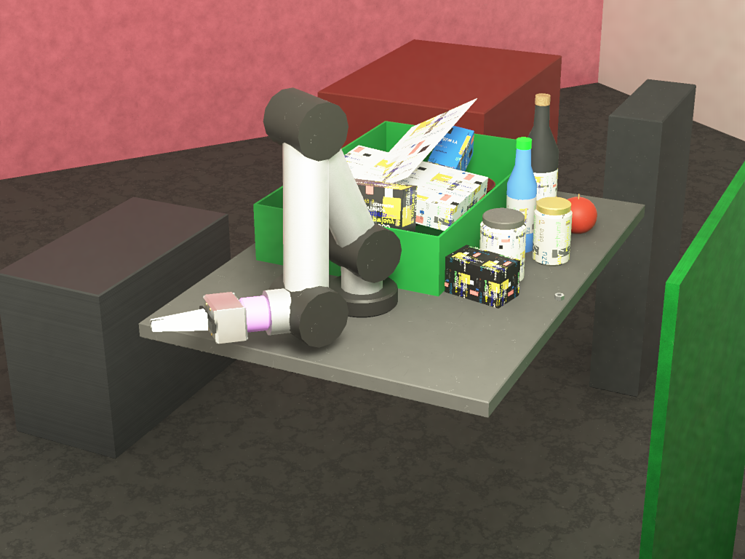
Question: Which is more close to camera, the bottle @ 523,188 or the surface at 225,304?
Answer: the surface at 225,304

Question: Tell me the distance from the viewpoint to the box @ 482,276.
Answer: ~235 cm

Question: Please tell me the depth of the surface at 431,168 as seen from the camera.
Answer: ~271 cm

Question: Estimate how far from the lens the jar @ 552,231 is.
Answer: ~249 cm

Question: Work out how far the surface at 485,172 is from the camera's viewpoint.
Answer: ~293 cm

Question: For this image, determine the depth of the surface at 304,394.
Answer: ~390 cm

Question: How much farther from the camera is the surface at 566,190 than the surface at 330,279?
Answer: ~301 cm

